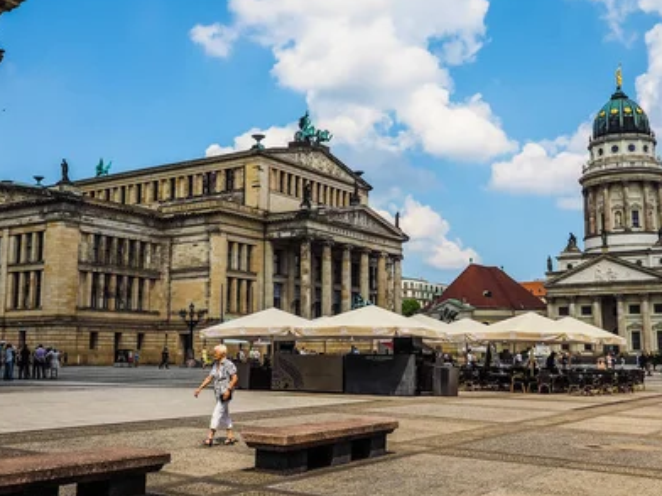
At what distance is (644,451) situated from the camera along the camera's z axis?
41.8 ft

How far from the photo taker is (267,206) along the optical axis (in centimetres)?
7841

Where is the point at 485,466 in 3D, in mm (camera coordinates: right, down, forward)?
(2095, 2965, 10733)

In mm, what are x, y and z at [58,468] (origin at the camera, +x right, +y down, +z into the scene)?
(-2416, 1951, 6990)

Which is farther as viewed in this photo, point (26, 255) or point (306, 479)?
point (26, 255)

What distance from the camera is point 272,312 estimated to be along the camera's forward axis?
29.4m

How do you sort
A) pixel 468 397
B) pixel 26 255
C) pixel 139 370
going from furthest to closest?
1. pixel 26 255
2. pixel 139 370
3. pixel 468 397

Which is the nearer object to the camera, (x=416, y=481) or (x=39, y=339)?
(x=416, y=481)

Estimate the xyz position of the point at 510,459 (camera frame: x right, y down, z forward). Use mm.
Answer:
(2607, 3072, 11472)

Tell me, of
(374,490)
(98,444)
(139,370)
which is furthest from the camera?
(139,370)

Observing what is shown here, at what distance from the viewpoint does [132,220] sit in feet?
231

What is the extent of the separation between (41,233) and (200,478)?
60.0 metres

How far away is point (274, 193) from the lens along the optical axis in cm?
7963

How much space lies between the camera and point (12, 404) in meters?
19.4

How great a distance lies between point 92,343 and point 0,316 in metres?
8.55

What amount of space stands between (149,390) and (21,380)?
11.0 meters

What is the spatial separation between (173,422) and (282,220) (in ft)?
197

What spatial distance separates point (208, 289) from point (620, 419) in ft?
178

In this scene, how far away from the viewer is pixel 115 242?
6898 centimetres

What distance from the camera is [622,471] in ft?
34.8

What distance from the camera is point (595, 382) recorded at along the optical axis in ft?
100

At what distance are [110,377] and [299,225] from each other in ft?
118

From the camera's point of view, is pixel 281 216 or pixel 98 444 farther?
pixel 281 216
